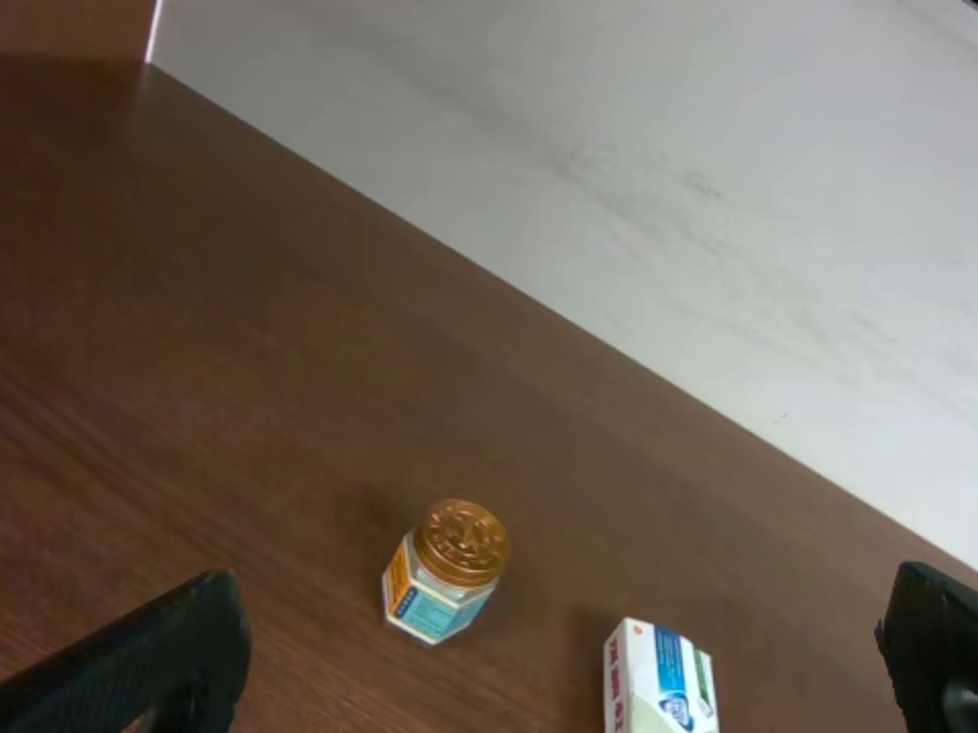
to get to the box located at 659,691, which way does the gripper go and how far on each axis
(Unit: millimeters)
Answer:
39 to the right; 185 down; 128 forward
i need the depth for the small gold-lidded jar
(Unit: millimeters) Leave out the unit.
Answer:
272
Left or right: which way must the jaws travel to line up with the small gold-lidded jar?
Answer:
left
